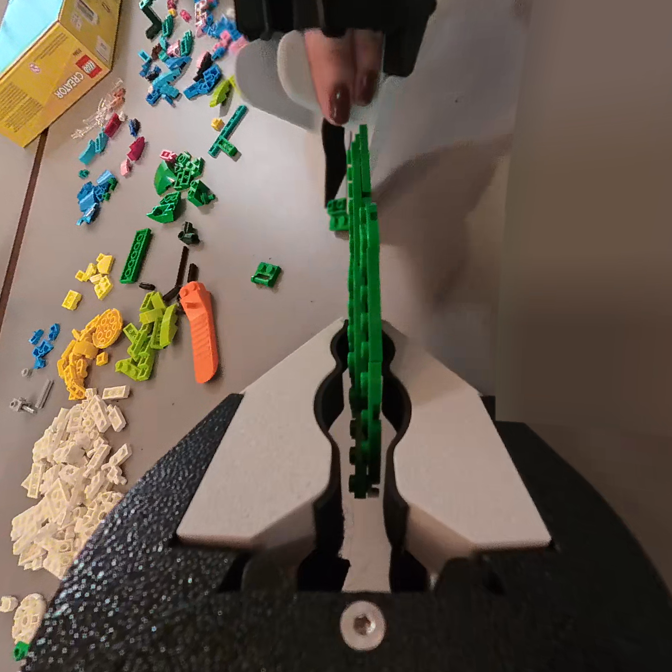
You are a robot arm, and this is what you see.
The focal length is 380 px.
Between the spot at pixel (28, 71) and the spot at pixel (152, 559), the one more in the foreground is the spot at pixel (152, 559).
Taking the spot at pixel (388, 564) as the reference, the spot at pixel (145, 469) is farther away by nine centimetres.
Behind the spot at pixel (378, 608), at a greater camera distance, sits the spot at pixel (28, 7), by fifty-two centimetres.
